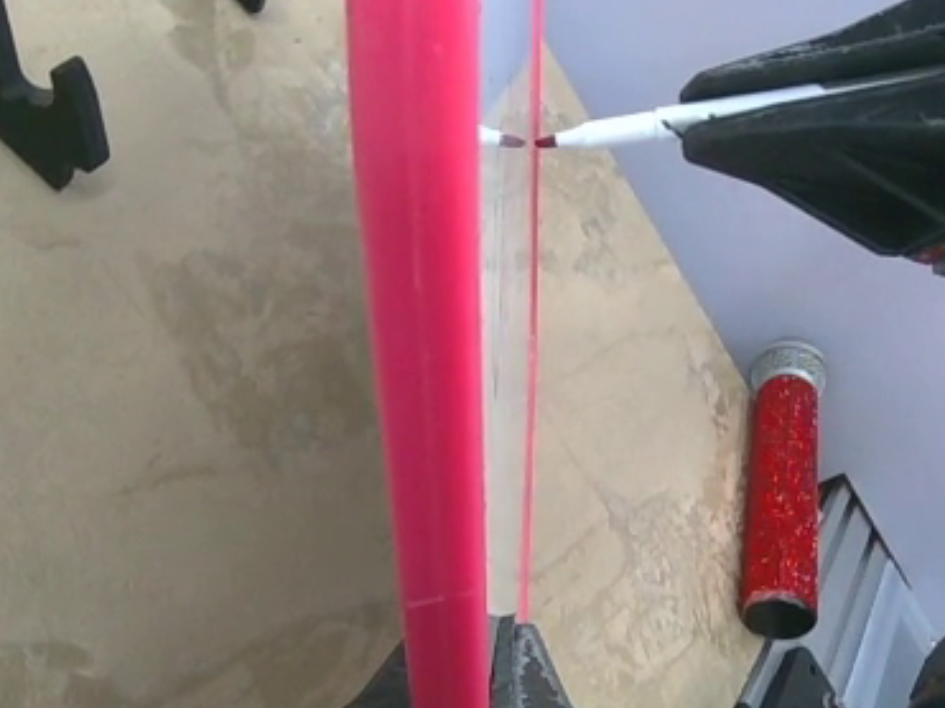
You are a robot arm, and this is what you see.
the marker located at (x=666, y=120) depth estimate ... 28.4 cm
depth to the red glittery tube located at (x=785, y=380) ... 64.2 cm
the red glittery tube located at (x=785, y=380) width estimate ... 3.9 cm
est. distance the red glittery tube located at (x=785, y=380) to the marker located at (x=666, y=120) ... 38.1 cm
